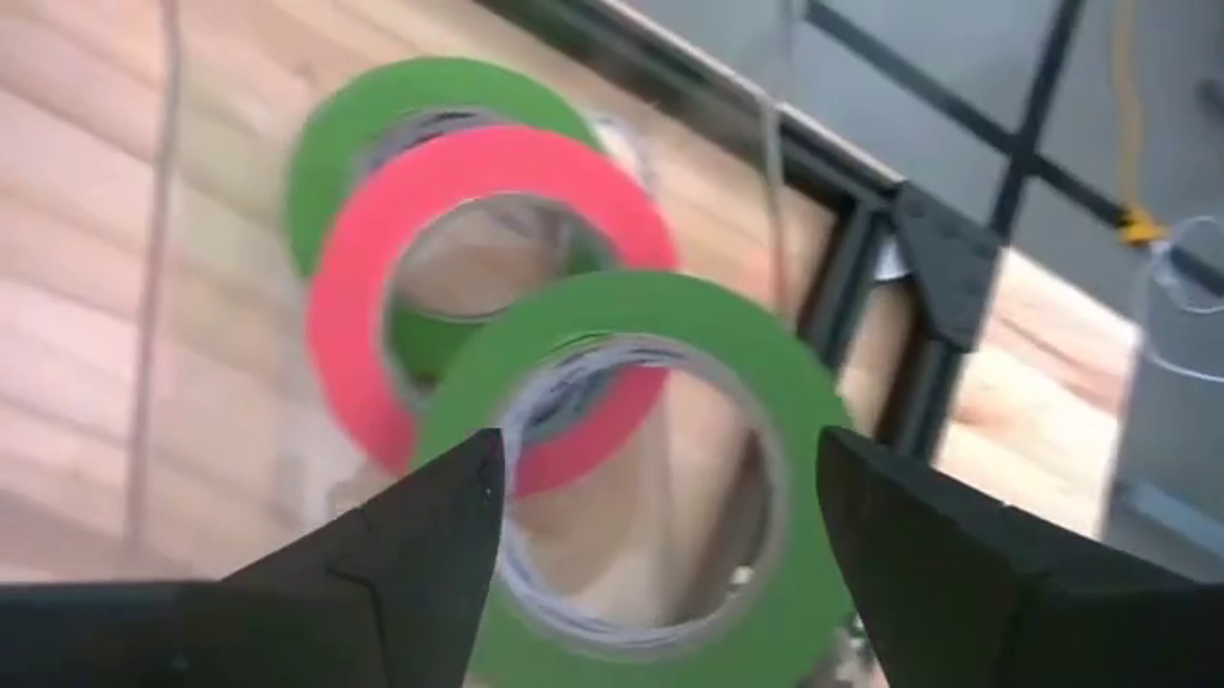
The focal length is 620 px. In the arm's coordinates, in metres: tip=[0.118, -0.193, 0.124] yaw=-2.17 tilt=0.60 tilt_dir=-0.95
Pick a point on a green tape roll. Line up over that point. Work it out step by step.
Green tape roll: at (656, 318)
Going straight down, the gripper lands at: (570, 464)
Error right in the image ≈ 0.013 m
Error up in the image ≈ 0.037 m
Image right, in the arm's axes = (cos(yaw), sin(yaw)) = (cos(-2.17), sin(-2.17)) = (-0.564, -0.826)
Image up, in the arm's axes = (-sin(yaw), cos(yaw)) = (0.826, -0.564)
Move = error right × image right + error up × image up = 0.013 × (-0.564, -0.826) + 0.037 × (0.826, -0.564) = (0.023, -0.032) m
Goal = tip + move = (0.118, -0.193) + (0.023, -0.032) = (0.141, -0.225) m
Distance to move = √(0.023² + (-0.032)²) = 0.039 m
Lined up before the move (within 0.02 m)? 0.039 ≥ 0.02, so no
